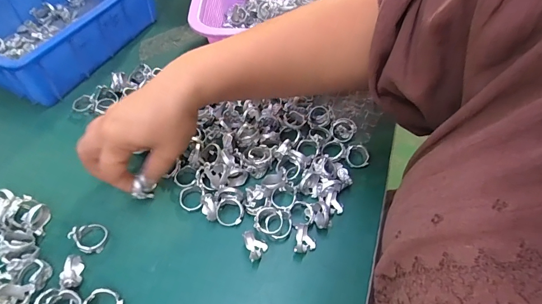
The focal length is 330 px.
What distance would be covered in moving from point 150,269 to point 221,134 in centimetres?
14.7

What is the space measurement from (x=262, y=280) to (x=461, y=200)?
0.169 m

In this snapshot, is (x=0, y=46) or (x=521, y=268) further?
(x=0, y=46)

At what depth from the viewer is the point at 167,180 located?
33.9 centimetres

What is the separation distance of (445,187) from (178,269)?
0.723 ft

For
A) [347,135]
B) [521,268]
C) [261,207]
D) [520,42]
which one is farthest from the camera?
[347,135]

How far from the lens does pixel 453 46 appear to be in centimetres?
24.3

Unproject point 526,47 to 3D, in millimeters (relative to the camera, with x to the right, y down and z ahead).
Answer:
(154, -63, 202)

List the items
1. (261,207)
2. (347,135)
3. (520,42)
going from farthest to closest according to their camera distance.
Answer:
1. (347,135)
2. (261,207)
3. (520,42)

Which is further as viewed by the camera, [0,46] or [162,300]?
[0,46]

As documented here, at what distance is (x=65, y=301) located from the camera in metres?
0.266

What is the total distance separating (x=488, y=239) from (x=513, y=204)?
2.2 centimetres

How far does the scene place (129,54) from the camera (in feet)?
1.531

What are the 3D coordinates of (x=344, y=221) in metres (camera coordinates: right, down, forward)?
(0.071, 0.067, 0.320)

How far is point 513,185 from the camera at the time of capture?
0.173 m

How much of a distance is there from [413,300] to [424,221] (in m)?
0.048

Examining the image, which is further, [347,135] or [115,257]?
[347,135]

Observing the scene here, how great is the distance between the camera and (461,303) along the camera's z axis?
179 mm

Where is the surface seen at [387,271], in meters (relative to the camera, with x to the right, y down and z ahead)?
(0.080, 0.083, 0.231)

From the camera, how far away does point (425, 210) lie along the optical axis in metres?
0.210

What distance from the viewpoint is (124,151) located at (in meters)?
0.275

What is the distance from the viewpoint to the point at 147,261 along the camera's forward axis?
291 mm

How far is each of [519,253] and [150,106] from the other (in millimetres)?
252
